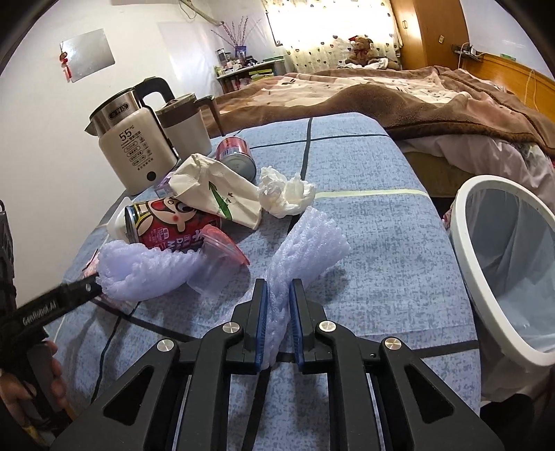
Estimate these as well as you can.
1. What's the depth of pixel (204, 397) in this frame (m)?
0.043 m or so.
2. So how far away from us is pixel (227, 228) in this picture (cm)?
Roughly 21.7 cm.
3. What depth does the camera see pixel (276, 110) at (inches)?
The depth is 22.1 in.
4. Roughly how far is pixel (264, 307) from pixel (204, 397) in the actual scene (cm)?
It comes to 5.4 cm.
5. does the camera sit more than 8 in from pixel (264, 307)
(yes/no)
no
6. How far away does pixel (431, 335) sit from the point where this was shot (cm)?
About 9.7 cm from the camera.
